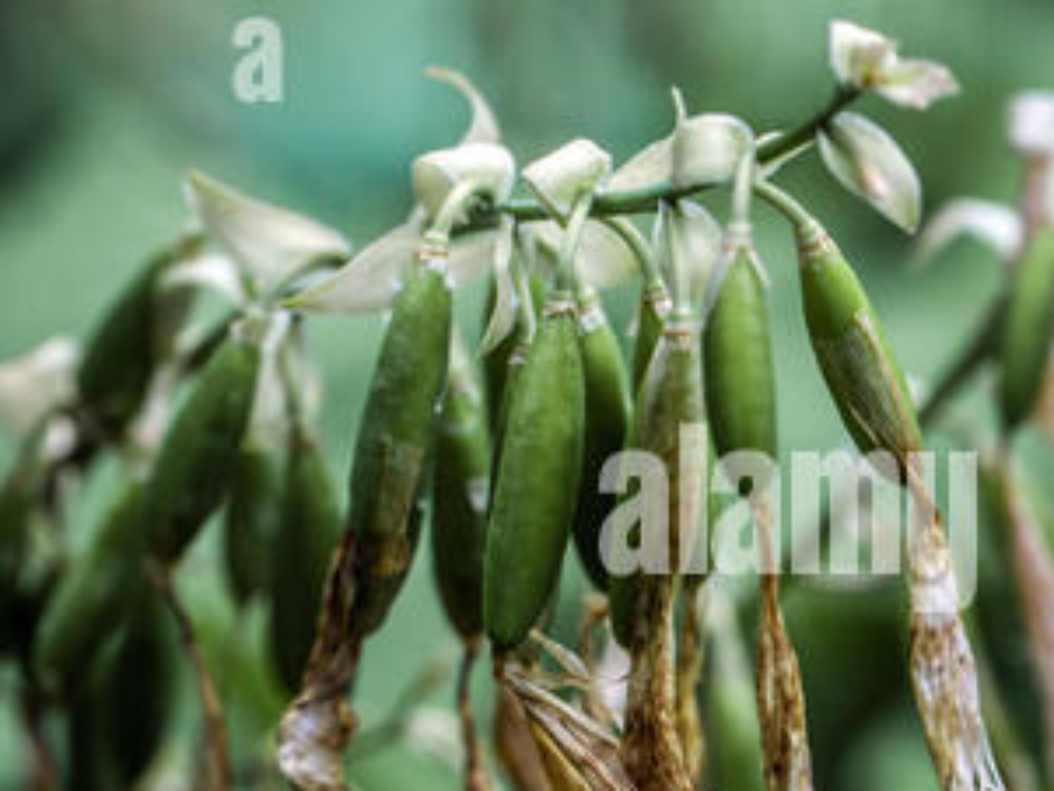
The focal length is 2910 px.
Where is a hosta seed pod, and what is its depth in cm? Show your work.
Position in the image: (397, 435)
Opposite edges: (365, 631), (428, 267)
Span in the image = sqrt((428 - 365)**2 + (631 - 267)**2) = 369 px
Physical span ~ 2.9 cm
Distance from the camera = focal length * physical span / span in the image = 2910 * 2.9 / 369 = 22.9 cm
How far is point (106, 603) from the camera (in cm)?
27.5
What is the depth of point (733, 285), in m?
0.225
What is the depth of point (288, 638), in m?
0.268
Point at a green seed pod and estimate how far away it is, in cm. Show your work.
Position in the image: (537, 477)
Opposite edges: (509, 649), (562, 292)
Span in the image = sqrt((562 - 509)**2 + (649 - 292)**2) = 361 px
Physical span ~ 2.8 cm
Distance from the camera = focal length * physical span / span in the image = 2910 * 2.8 / 361 = 22.6 cm
